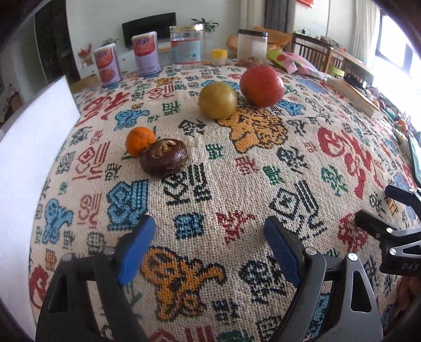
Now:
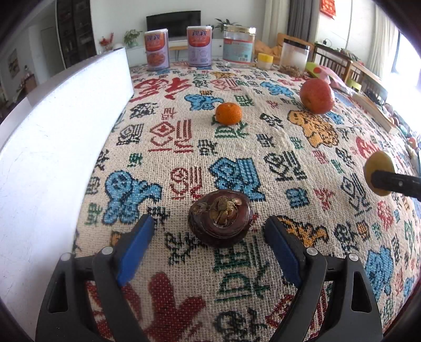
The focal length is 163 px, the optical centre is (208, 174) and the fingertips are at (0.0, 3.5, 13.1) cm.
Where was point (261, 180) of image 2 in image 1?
[149, 205]
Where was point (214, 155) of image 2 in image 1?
[115, 179]
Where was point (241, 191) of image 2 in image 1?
[126, 218]
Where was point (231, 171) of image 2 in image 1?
[124, 196]
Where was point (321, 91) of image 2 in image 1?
[262, 80]
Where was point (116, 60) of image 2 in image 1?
[55, 93]
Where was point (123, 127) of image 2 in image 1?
[63, 155]
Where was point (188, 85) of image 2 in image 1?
[125, 100]
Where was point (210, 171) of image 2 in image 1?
[107, 197]
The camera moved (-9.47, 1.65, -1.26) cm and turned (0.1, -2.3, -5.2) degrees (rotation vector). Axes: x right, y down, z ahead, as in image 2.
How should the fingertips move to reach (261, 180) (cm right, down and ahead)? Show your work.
Same point in image 1: (149, 205)
Lens distortion: small
With the camera's turn undone = (149, 205) rotated by (-0.1, 2.3, 5.2) degrees = (154, 200)
Parallax in x = 154 - 261 = -107 px
Pixels from centre = 154 - 208 = -54 px
Depth = (focal length * move right - pixels from centre * move ahead) / parallax = (163 * (-9.47) - (-54) * (-1.26)) / (-107) = (-1543.61 - 68.04) / (-107) = -1611.65 / (-107) = 15.1 cm
Right of the camera: about 5.1 cm
Down from the camera: about 0.6 cm
Offset = (right, down, depth) - fingertips = (5.1, 0.6, 15.1) - (0.0, 3.5, 13.1) = (5.1, -2.9, 2.0) cm
If I closed now, would that point be between the fingertips? no
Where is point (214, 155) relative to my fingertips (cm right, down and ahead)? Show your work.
Same point in image 1: (115, 179)
Lens distortion: too large to triangulate
Estimated depth: about 16.2 cm
Right of the camera = (x - centre x) * depth / focal length = (214 - 208) * 16.2 / 163 = 0.6 cm
Down from the camera = (y - centre y) * depth / focal length = (155 - 174) * 16.2 / 163 = -1.9 cm
Offset = (right, down, depth) - fingertips = (0.6, -1.9, 16.2) - (0.0, 3.5, 13.1) = (0.6, -5.4, 3.1) cm
If I closed now, would that point be between the fingertips? no
